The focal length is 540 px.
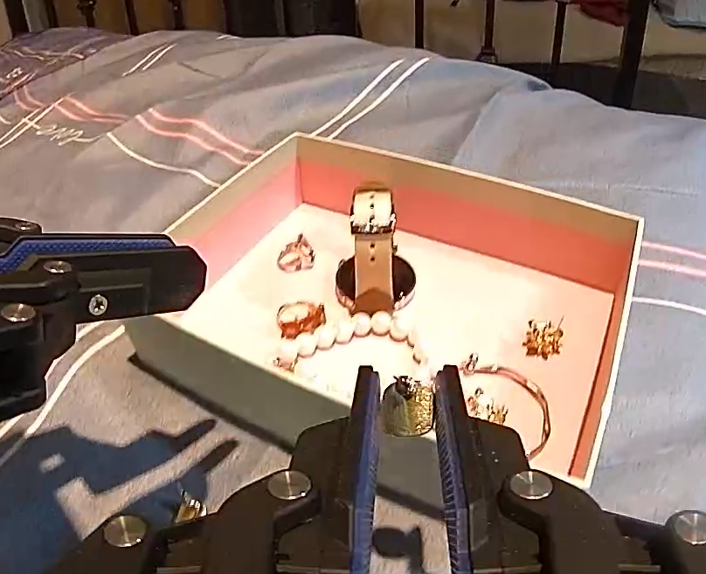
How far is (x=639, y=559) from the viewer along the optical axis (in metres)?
0.065

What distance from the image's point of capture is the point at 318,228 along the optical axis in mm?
312

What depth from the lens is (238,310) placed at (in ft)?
0.877

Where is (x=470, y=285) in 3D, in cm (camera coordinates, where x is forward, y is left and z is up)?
(27.0, -6.0, 0.1)

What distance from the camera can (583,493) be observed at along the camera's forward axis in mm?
76

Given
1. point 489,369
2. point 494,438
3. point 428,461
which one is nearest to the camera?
point 494,438

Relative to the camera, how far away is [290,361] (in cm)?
24.0

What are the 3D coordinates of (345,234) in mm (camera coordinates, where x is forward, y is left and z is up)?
(306, 4, 30)

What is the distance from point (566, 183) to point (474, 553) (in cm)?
30.1

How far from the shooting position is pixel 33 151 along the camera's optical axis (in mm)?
408

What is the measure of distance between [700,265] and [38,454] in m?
0.352

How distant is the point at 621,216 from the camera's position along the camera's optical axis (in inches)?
9.04

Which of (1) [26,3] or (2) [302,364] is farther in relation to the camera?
(1) [26,3]

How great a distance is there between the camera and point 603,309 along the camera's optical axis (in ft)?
0.821

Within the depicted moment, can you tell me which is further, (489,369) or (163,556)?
(489,369)

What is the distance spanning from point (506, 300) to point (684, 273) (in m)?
0.108

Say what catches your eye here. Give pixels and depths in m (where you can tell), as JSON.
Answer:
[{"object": "small gold ring", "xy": [410, 409]}, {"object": "watch", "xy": [375, 247], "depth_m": 0.231}, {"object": "open box", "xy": [616, 306]}, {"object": "pearl bracelet", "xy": [353, 330]}]

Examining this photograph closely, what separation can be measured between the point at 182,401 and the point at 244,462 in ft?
0.142
